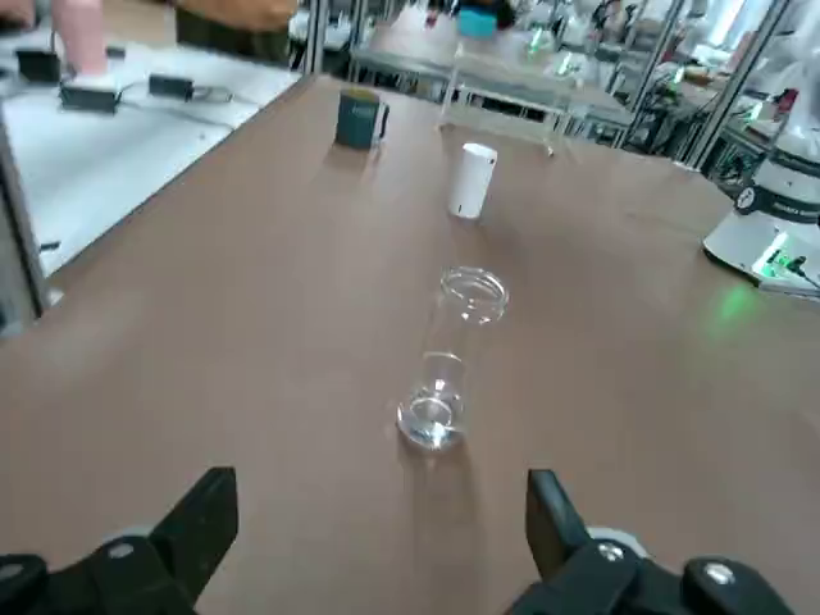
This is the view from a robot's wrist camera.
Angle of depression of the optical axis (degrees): 35
